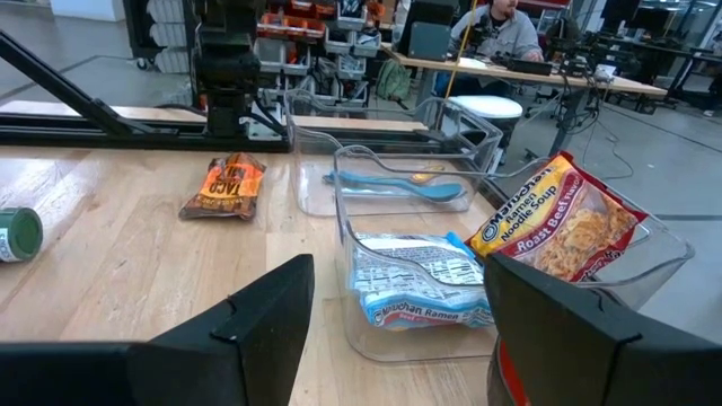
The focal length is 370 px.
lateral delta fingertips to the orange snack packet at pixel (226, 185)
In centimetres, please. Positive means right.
-17.3
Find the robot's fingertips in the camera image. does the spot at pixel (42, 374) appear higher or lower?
lower
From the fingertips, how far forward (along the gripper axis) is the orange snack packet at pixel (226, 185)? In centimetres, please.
31.4
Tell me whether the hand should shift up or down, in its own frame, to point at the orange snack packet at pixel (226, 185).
down
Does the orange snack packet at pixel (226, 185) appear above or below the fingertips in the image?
above
